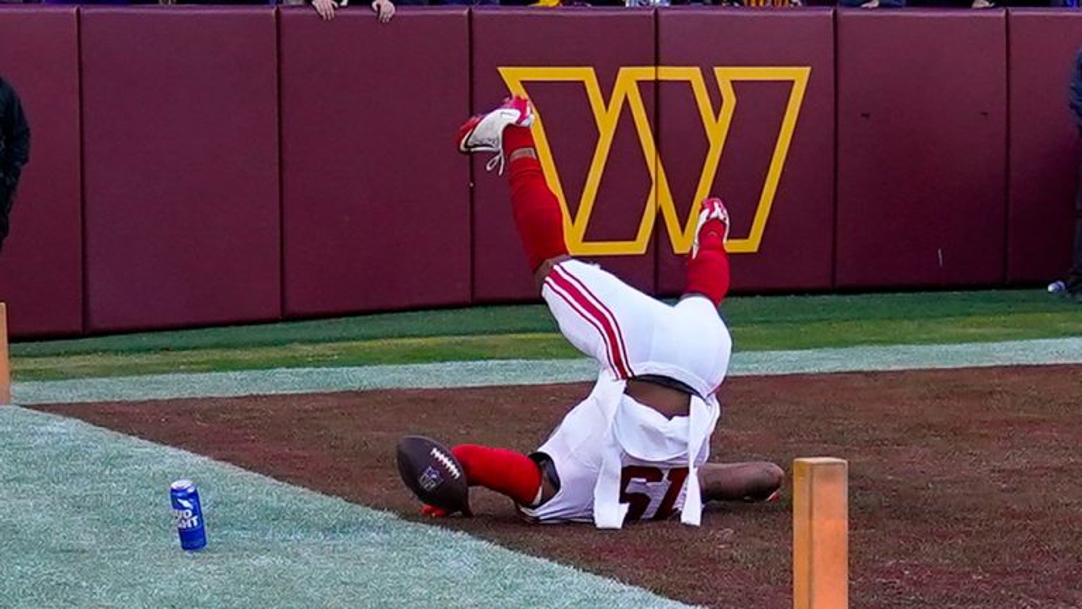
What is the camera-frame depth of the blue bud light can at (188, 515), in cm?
637.9
